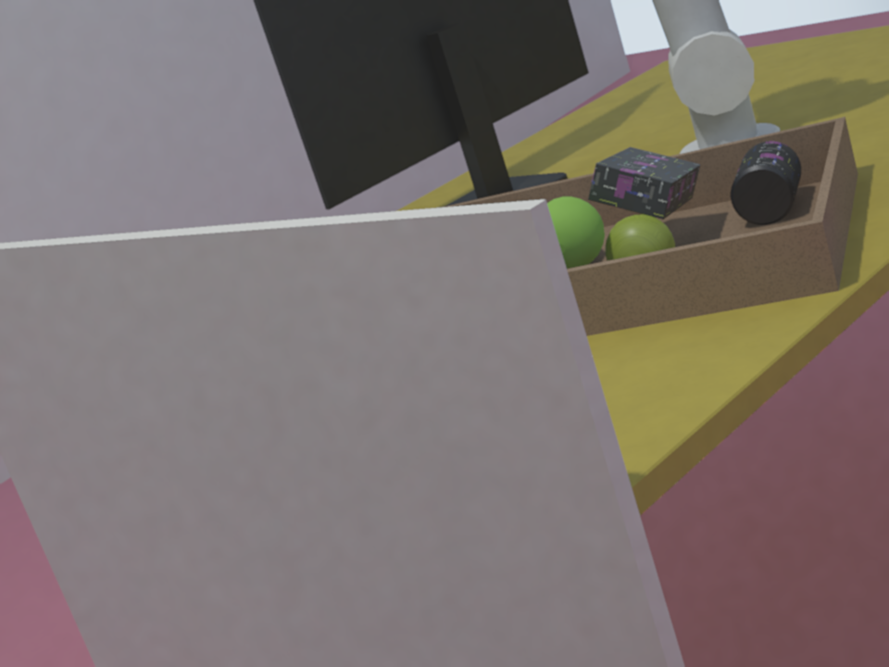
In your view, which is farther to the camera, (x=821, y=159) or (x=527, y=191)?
(x=527, y=191)

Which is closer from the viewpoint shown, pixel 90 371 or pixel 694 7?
pixel 90 371

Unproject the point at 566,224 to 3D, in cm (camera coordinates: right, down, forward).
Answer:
(13.4, -12.0, 158.0)

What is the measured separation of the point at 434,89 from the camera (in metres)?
2.134

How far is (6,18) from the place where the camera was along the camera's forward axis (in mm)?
4023

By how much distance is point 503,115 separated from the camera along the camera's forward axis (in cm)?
223.5

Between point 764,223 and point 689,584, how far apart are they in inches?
33.06

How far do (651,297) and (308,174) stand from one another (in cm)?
357.4

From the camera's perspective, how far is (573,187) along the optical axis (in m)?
1.898

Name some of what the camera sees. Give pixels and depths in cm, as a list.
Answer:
- monitor (416, 82): 210.8 cm
- can (766, 183): 167.7 cm

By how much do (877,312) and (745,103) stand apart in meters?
1.338

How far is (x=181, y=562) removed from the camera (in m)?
1.701

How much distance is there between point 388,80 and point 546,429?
1.017 meters

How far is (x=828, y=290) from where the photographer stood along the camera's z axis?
1.444m

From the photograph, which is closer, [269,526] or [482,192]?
[269,526]

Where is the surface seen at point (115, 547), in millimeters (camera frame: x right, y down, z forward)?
(-413, 268, 1801)

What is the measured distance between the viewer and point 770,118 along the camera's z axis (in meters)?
2.196

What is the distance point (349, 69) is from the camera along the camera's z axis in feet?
6.627
